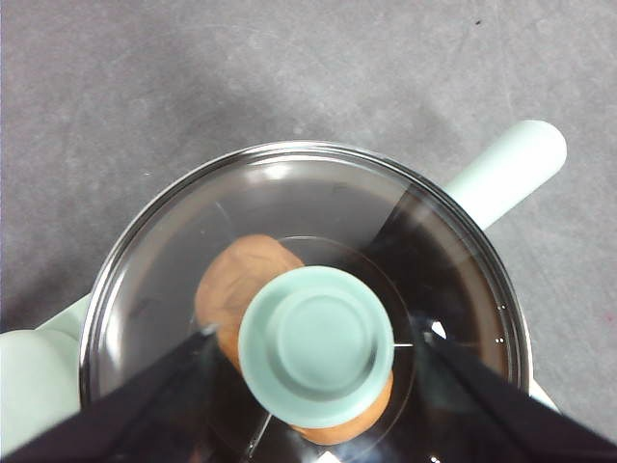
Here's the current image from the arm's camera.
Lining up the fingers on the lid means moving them 0 cm to the left and 1 cm up.
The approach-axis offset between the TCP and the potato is 4 cm.
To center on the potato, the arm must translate left.
